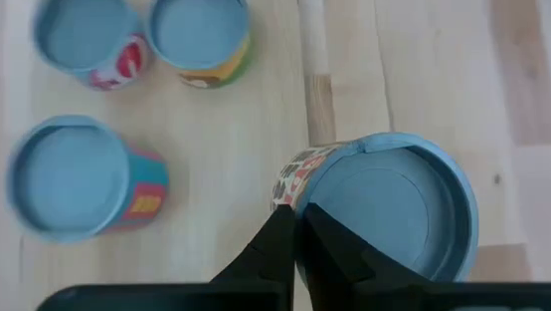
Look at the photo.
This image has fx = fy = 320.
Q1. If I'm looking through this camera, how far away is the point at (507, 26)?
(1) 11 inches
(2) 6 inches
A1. (1) 11 inches

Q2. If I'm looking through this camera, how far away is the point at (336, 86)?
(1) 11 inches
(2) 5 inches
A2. (1) 11 inches

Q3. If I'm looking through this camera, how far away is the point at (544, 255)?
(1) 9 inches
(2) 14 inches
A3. (1) 9 inches

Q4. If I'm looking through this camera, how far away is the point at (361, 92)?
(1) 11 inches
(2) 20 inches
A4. (1) 11 inches

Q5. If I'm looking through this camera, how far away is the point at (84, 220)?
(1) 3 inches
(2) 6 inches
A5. (2) 6 inches

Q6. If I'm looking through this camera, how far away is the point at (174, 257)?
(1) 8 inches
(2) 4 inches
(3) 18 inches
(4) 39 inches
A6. (1) 8 inches

